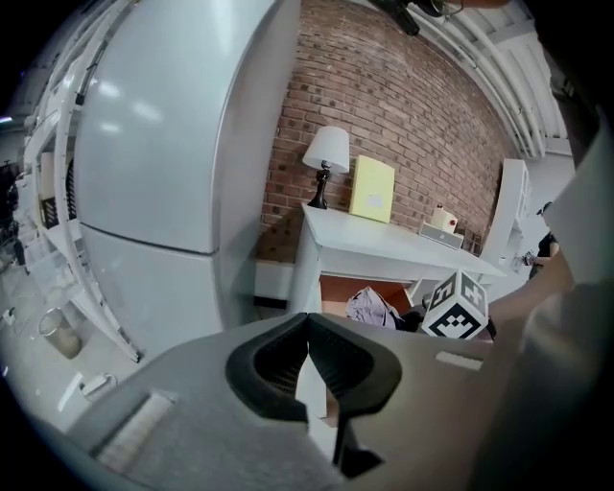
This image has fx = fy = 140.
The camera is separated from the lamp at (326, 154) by 511mm.
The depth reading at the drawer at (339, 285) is 359mm.
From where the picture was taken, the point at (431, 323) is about 140mm away.
